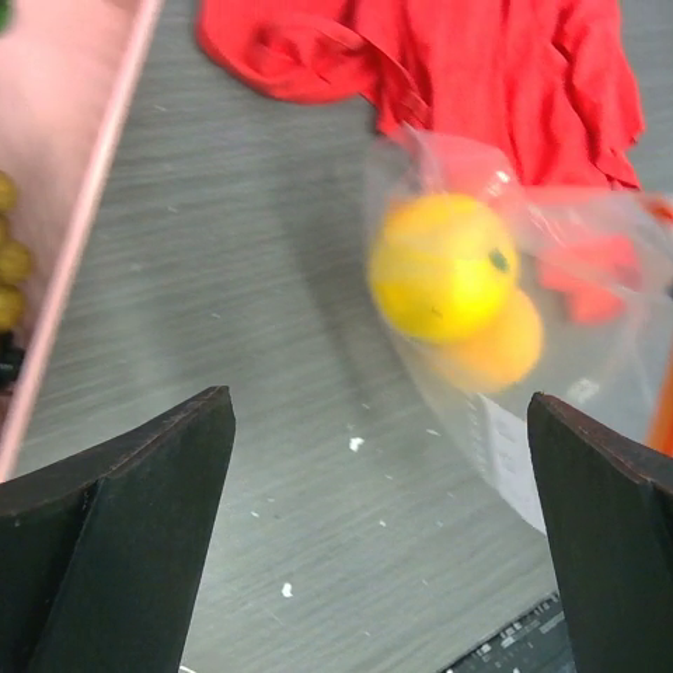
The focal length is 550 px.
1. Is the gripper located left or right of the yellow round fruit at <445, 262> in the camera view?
left
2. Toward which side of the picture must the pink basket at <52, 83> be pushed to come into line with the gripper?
right
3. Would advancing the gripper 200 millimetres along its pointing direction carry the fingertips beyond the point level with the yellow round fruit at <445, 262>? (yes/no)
yes
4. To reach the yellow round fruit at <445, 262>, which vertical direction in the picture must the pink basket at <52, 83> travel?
down
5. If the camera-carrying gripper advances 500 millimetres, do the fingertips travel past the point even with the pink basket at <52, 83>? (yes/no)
yes
